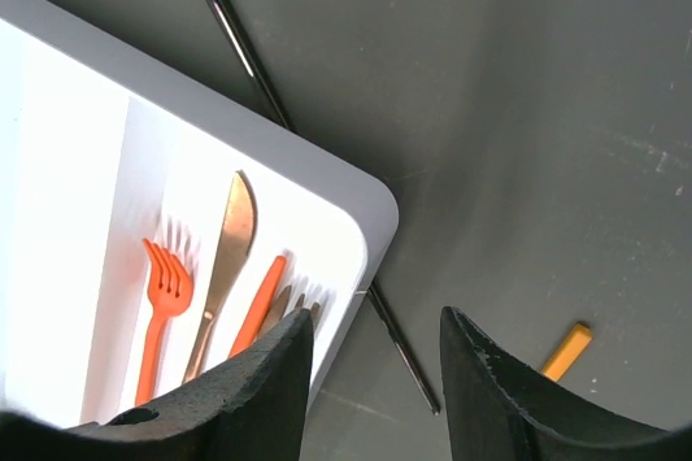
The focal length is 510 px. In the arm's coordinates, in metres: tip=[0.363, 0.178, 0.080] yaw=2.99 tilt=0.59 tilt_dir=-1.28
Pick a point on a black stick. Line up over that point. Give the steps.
Black stick: at (401, 343)
Going straight down, the gripper lands at: (420, 249)
Gap right in the image ≈ -0.006 m
Gap up in the image ≈ -0.046 m
Image right, in the arm's axes = (cos(yaw), sin(yaw)) = (cos(2.99), sin(2.99)) = (-0.989, 0.151)
Image up, in the arm's axes = (-sin(yaw), cos(yaw)) = (-0.151, -0.989)
Move = gap right × image right + gap up × image up = -0.006 × (-0.989, 0.151) + (-0.046) × (-0.151, -0.989) = (0.013, 0.045) m
Target = tip + move = (0.363, 0.178) + (0.013, 0.045) = (0.376, 0.223) m
Distance to move = √(0.013² + 0.045²) = 0.047 m
Lined up before moving (within 0.02 m)? 0.047 ≥ 0.02, so no
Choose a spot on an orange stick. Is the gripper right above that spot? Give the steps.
Orange stick: at (564, 355)
Going straight down, the gripper lands at: (420, 249)
Gap right in the image ≈ 0.061 m
Gap up in the image ≈ -0.037 m
Image right, in the arm's axes = (cos(yaw), sin(yaw)) = (cos(2.99), sin(2.99)) = (-0.989, 0.151)
Image up, in the arm's axes = (-sin(yaw), cos(yaw)) = (-0.151, -0.989)
Move = gap right × image right + gap up × image up = 0.061 × (-0.989, 0.151) + (-0.037) × (-0.151, -0.989) = (-0.055, 0.046) m
Target = tip + move = (0.363, 0.178) + (-0.055, 0.046) = (0.308, 0.224) m
Distance to move = √((-0.055)² + 0.046²) = 0.072 m
Lined up (within 0.02 m)? 0.072 ≥ 0.02, so no
